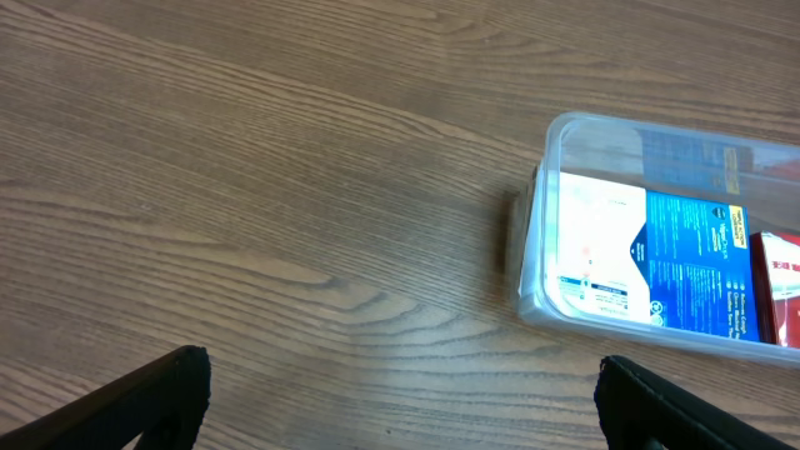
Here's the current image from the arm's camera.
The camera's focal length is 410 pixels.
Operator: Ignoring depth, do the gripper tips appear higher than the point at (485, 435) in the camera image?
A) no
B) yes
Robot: B
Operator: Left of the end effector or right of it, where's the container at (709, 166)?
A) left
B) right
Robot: B
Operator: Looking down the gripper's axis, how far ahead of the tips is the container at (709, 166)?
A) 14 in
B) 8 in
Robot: B
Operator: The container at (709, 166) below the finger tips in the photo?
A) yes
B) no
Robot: B
